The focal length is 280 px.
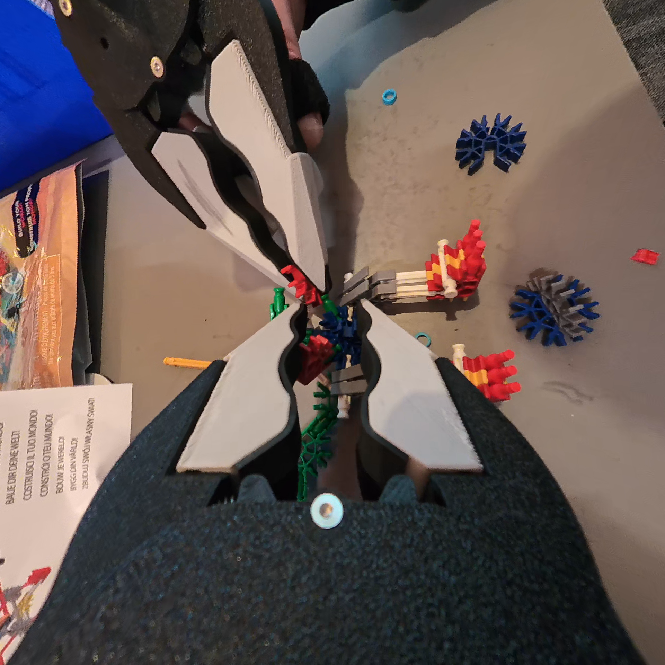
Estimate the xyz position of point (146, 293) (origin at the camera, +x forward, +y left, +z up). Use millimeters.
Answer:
(222, 148, 31)

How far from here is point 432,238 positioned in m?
0.174

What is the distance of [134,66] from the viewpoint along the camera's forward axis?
11.2cm

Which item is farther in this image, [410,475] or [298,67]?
[298,67]

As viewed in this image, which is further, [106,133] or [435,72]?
[106,133]

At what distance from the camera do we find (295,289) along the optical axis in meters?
0.148

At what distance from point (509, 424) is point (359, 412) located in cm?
10.4

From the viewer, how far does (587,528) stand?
0.441ft

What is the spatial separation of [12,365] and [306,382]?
10.69 inches

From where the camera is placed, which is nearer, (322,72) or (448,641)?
(448,641)

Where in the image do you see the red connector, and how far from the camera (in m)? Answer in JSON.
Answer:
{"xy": [300, 284], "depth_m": 0.144}

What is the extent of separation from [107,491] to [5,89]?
1.061 feet

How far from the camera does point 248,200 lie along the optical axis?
0.506 feet

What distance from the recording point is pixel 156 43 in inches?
4.17

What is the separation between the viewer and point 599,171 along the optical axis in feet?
0.514

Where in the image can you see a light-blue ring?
(389, 97)

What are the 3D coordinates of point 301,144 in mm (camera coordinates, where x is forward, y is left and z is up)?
(118, 13, 79)

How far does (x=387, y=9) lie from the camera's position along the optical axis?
20.7cm

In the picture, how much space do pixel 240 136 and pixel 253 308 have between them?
0.105m

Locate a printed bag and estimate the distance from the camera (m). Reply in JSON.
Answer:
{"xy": [36, 287], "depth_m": 0.223}

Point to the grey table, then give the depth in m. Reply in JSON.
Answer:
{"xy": [554, 440], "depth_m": 0.143}
